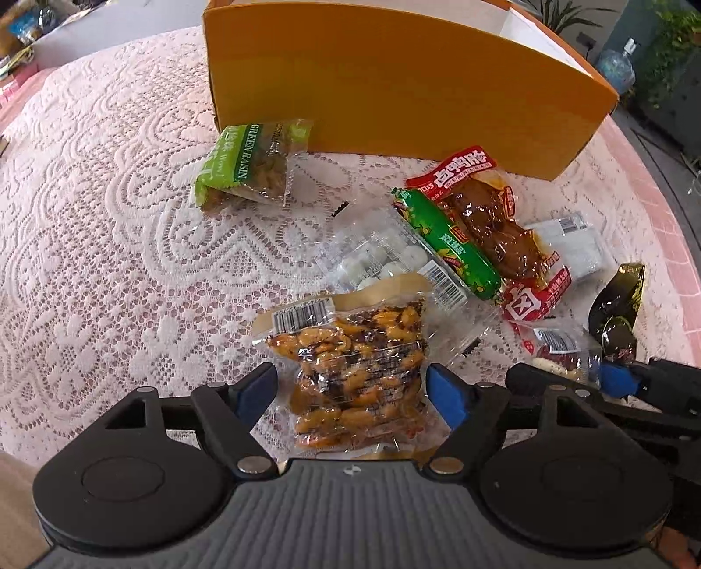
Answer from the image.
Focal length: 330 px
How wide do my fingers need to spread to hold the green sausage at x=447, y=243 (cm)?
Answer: Around 1.9 centimetres.
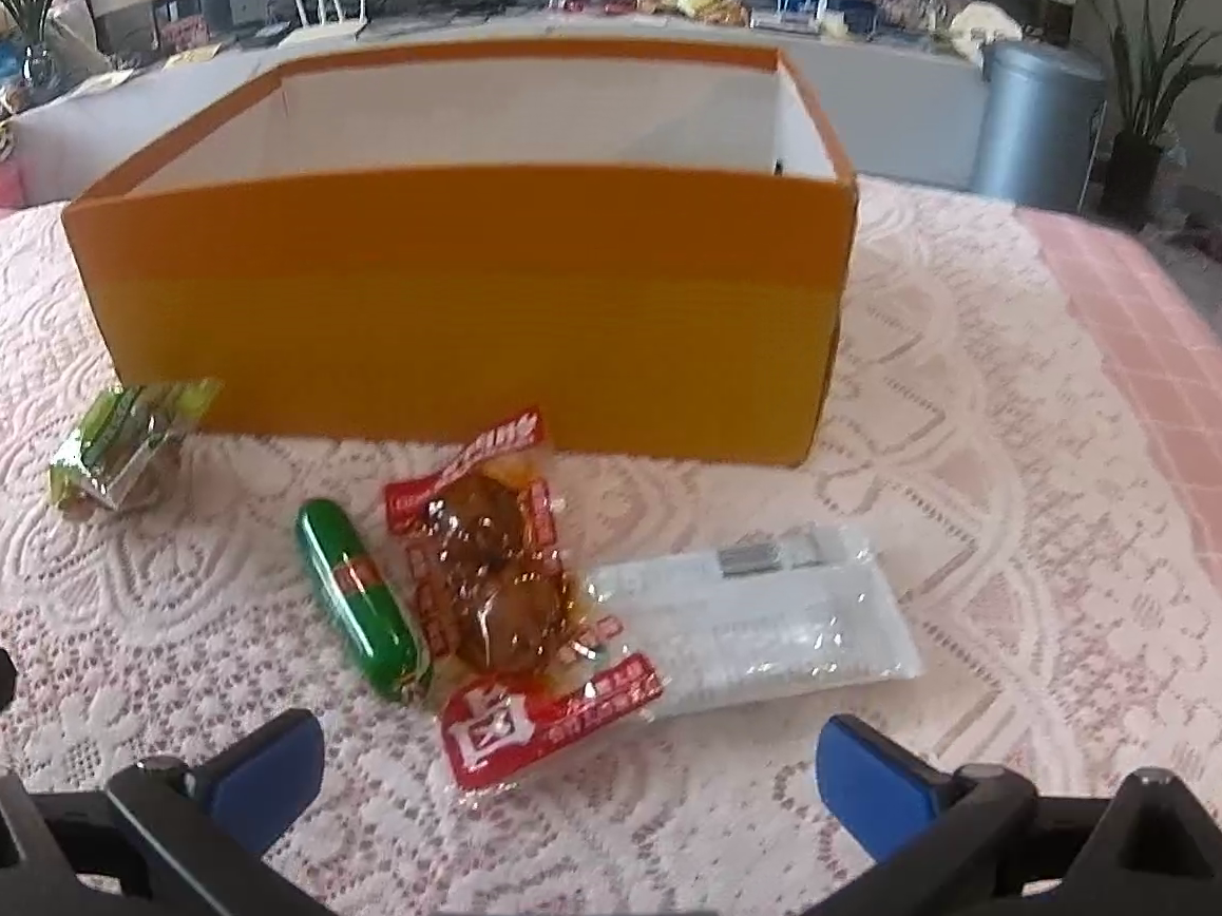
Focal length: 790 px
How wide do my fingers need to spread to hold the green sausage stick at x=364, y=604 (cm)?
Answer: Around 2.0 centimetres.
